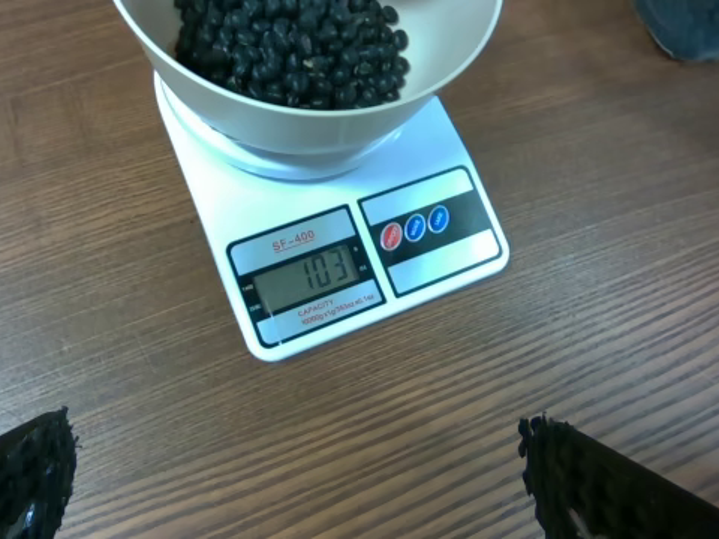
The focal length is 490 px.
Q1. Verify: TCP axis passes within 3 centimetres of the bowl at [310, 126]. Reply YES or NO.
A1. NO

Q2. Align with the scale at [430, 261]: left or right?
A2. Going by the photo, right.

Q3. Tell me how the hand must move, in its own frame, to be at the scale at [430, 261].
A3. Move 6.3 centimetres to the right, 3.7 centimetres down and 16.4 centimetres forward.

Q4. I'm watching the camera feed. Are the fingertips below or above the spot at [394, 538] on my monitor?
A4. In the camera image, the fingertips are above the spot at [394, 538].

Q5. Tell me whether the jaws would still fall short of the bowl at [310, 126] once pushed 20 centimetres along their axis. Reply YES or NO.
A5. NO

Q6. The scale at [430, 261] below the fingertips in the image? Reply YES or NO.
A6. NO.

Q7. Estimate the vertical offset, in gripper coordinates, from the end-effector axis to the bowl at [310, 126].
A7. In gripper coordinates, the vertical correction needed to align with the bowl at [310, 126] is 4.0 centimetres up.

